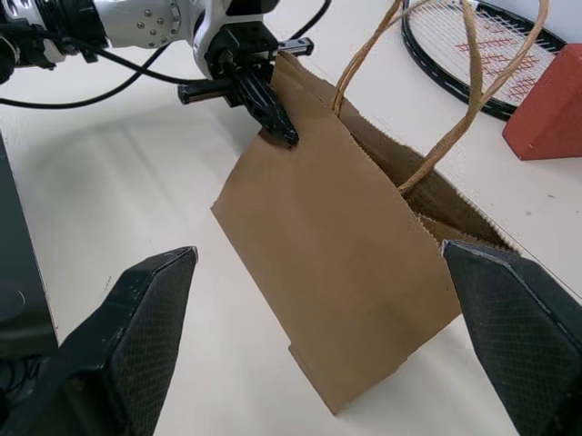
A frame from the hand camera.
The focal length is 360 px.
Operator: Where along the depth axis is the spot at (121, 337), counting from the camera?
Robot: 6 cm
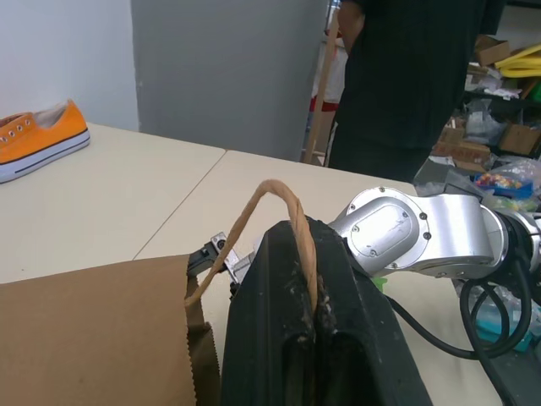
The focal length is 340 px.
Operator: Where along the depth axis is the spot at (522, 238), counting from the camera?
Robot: 24 cm
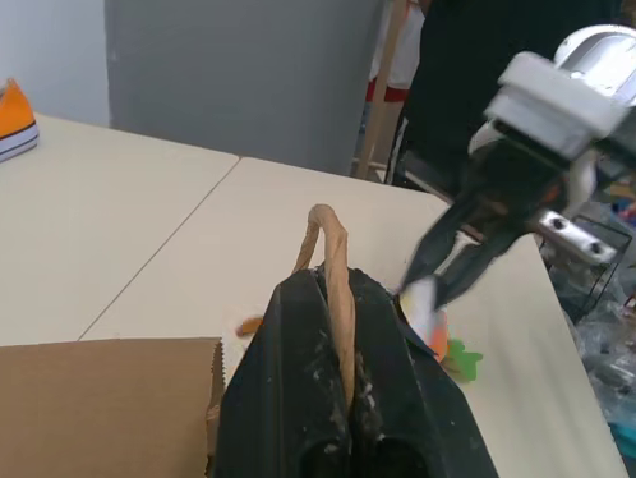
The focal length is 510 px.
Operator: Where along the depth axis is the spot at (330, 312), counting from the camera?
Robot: 7 cm
